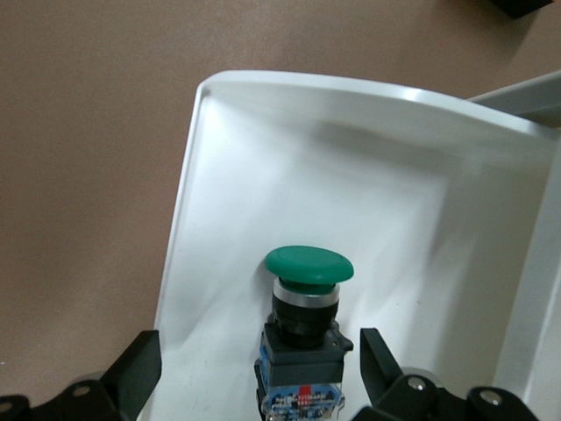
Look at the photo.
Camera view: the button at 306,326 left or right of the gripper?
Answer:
right
